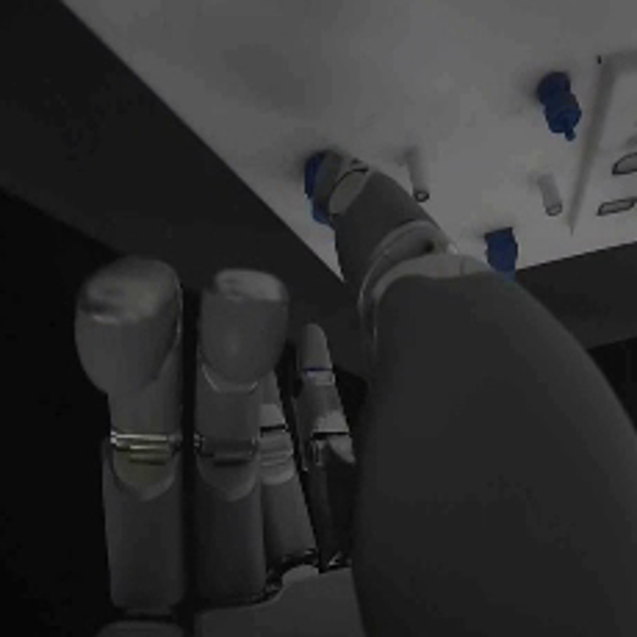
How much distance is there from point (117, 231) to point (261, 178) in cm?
9.7

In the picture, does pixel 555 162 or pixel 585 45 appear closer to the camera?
pixel 585 45

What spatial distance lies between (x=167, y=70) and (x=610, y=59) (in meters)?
0.160

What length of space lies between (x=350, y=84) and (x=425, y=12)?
3.4 cm

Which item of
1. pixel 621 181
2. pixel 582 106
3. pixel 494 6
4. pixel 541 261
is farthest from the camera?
pixel 541 261

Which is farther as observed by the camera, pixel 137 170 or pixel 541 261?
pixel 541 261

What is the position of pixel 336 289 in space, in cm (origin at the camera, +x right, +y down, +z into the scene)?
(1.4, -1.8, 28.7)

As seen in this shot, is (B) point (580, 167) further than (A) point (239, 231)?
No

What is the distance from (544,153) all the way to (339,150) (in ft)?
0.321

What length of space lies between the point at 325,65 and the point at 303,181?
2.23 inches

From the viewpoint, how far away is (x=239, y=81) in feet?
0.399

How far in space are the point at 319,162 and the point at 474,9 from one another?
0.251 ft

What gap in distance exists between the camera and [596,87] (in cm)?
11.1

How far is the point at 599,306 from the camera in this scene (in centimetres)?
34.5

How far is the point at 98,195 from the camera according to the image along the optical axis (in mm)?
171

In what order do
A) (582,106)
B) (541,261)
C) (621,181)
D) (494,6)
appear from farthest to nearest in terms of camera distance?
(541,261) → (621,181) → (582,106) → (494,6)

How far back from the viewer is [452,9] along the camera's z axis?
0.097 meters

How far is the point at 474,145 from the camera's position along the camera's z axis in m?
0.149

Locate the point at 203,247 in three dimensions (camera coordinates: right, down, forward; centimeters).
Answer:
(-7.1, -3.5, 22.5)

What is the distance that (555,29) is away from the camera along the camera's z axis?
9.5 cm

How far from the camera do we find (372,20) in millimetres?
102

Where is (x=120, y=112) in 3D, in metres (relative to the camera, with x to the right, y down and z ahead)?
(-0.080, -0.065, 0.130)

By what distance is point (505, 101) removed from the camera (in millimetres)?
126
